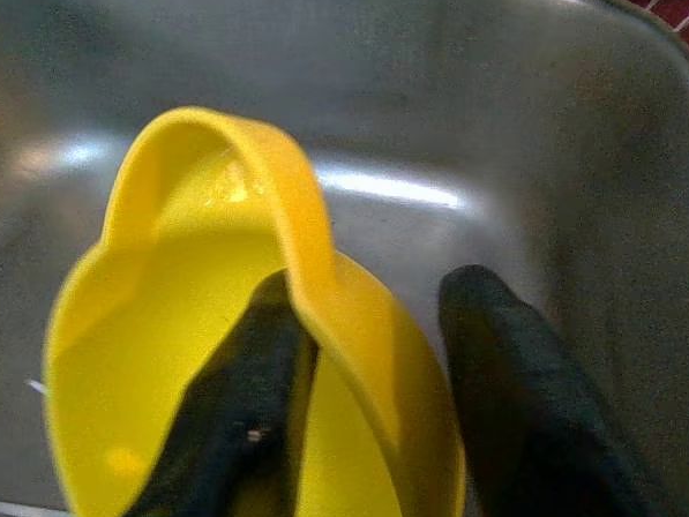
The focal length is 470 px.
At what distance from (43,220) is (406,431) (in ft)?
1.03

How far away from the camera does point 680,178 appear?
0.15 meters

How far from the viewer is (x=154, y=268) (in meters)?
0.12

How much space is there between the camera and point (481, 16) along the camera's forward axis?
0.670 ft

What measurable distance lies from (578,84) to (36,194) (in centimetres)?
32.6

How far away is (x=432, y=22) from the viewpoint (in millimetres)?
212

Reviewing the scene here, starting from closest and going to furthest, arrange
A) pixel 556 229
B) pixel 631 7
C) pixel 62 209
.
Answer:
1. pixel 631 7
2. pixel 556 229
3. pixel 62 209

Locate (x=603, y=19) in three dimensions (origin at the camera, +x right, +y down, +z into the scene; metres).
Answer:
(0.103, -0.095, 0.186)

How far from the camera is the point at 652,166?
168mm

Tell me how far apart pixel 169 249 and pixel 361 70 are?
16.2cm

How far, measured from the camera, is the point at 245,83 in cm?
26.0

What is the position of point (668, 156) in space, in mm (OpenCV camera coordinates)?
(112, -35, 161)

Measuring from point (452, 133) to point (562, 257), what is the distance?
88 mm

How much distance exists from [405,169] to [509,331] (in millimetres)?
226

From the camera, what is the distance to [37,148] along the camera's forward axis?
1.002 feet

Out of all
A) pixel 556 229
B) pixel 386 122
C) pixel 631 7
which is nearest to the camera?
pixel 631 7

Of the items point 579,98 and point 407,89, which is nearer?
point 579,98

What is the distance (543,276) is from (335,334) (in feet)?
0.64

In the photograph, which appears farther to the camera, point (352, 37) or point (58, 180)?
point (58, 180)

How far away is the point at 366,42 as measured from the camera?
0.23m

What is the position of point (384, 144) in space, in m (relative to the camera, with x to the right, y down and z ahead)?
(0.024, -0.067, 0.276)

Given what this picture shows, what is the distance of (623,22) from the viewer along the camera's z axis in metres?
0.18

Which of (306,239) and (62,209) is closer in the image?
(306,239)
